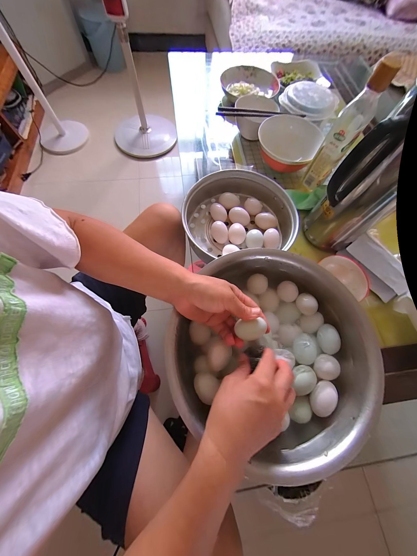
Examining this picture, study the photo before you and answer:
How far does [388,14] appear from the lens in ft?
3.550

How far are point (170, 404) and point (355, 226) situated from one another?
0.937 metres

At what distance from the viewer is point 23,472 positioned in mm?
177

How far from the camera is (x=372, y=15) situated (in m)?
1.059

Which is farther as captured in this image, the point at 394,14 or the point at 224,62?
the point at 394,14

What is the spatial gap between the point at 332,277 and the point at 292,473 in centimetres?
27.9

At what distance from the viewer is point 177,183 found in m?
1.146

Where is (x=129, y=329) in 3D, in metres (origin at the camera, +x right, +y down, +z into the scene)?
(-0.181, 0.118, 0.448)

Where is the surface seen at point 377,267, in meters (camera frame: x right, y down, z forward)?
(0.372, -0.024, 0.427)

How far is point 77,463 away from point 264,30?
1.710m

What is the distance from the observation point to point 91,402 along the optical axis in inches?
10.44

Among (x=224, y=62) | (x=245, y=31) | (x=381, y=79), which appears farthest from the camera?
(x=245, y=31)

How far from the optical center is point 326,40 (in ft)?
3.135

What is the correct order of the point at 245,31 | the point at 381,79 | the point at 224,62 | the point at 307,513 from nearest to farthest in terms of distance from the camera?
the point at 381,79, the point at 307,513, the point at 224,62, the point at 245,31

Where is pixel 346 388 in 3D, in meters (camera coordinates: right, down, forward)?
(0.219, 0.175, 0.307)

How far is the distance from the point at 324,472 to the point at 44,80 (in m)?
2.037

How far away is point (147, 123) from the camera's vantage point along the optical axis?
1239 mm

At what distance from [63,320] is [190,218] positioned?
33.7 cm

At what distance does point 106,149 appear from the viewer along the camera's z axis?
1.200m

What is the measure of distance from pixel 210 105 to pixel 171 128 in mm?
353

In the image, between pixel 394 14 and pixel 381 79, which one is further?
pixel 394 14

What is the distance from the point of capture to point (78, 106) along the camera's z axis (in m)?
1.277

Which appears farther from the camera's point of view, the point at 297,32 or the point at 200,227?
the point at 297,32
